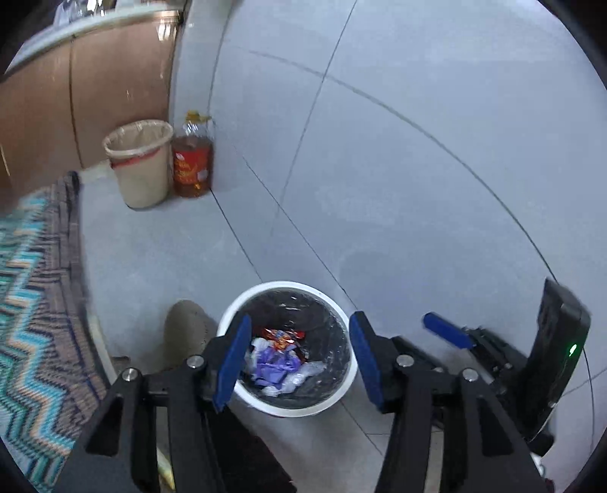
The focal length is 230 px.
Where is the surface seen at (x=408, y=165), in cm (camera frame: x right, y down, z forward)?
(13.3, -11.0, 25.0)

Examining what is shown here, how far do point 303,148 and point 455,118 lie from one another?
0.277m

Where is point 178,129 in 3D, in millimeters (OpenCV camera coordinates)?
(-477, -490, 728)

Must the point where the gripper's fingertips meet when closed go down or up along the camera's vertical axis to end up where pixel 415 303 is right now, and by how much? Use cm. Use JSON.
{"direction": "down", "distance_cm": 3.7}

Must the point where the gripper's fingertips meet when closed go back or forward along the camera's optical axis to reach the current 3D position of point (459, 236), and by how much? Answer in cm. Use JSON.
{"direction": "forward", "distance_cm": 9.2}

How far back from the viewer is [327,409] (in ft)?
1.768

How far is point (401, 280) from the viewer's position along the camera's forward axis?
31.3cm

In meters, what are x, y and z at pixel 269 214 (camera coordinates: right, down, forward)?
(-0.077, -0.101, 0.576)

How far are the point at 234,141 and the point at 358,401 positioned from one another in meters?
0.815

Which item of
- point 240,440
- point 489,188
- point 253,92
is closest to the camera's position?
point 489,188

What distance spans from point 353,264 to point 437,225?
17.2 cm

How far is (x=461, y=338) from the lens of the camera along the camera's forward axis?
17.1cm

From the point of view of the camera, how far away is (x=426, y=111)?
201 millimetres

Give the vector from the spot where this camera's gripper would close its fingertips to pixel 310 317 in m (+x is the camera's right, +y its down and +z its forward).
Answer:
(0.023, 0.101, 0.358)

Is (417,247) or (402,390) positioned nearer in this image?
(402,390)

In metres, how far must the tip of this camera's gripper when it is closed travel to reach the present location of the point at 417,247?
0.216

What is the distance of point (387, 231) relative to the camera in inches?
12.24

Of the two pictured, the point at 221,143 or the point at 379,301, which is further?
the point at 221,143

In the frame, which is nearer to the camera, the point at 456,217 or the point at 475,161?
the point at 475,161

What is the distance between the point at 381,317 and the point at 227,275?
51.3 centimetres

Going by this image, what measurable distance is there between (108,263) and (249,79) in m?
0.721

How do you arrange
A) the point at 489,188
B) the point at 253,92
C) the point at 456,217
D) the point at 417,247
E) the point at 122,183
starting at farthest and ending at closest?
the point at 122,183 > the point at 253,92 > the point at 417,247 > the point at 456,217 > the point at 489,188

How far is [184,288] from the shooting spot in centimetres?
64.7

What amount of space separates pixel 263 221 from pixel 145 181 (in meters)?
0.489

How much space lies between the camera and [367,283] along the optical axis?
373mm

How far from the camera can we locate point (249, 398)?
0.979 feet

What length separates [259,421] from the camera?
475 millimetres
